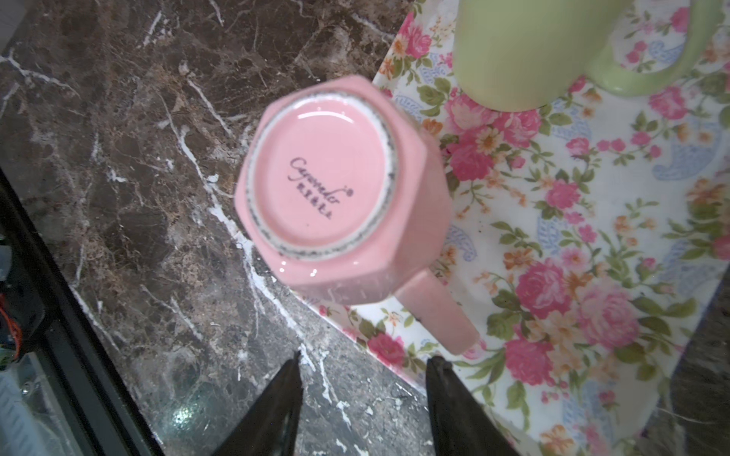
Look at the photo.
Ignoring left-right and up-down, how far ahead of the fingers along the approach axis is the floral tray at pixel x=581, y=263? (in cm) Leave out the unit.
6.3

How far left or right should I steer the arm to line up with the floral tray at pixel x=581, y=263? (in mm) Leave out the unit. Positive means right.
127

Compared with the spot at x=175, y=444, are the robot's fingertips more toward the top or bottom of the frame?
top

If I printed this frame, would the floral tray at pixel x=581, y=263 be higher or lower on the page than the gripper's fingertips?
higher

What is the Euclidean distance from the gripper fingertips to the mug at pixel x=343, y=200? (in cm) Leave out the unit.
6.3

